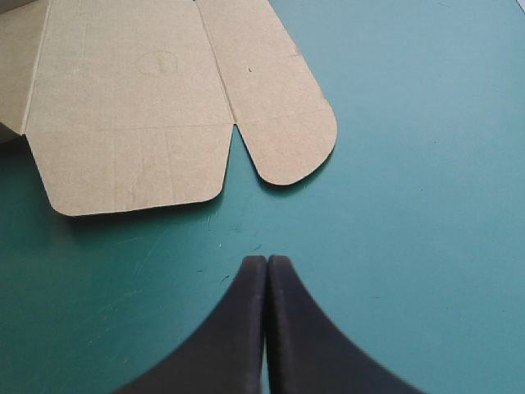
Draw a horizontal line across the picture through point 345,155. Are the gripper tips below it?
Yes.
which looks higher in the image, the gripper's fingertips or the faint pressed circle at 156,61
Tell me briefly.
In the image, the faint pressed circle at 156,61 appears higher than the gripper's fingertips.
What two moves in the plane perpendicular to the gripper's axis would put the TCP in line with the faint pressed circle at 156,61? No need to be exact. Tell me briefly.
Shift 119 millimeters left and 34 millimeters up.
